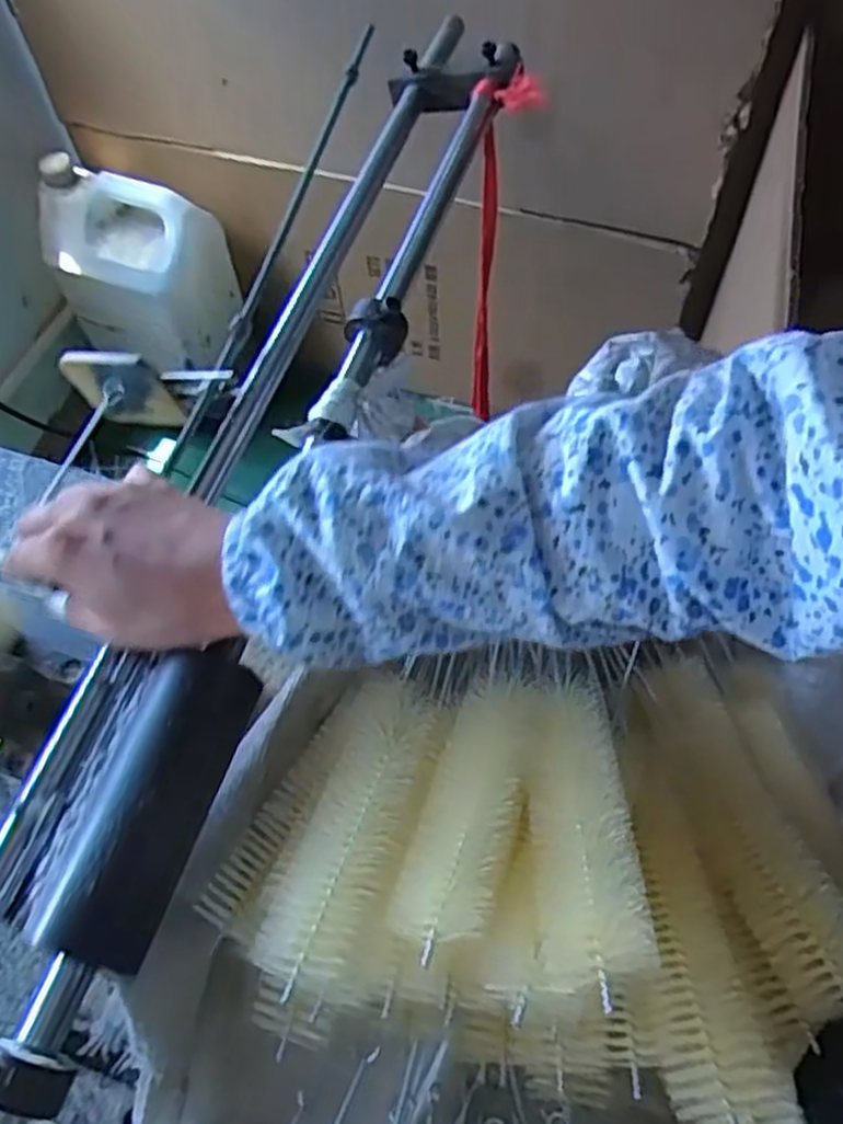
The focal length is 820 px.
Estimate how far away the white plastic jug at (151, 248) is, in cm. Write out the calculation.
Edge pixels: (41, 159), (210, 367)
Physical size ≈ 35.6 cm
Size in the image = sqrt((210 - 41)^2 + (367 - 159)^2) = 268 px
Distance = focal length * physical size / size in the image = 820 * 35.6 / 268 = 108.9 cm
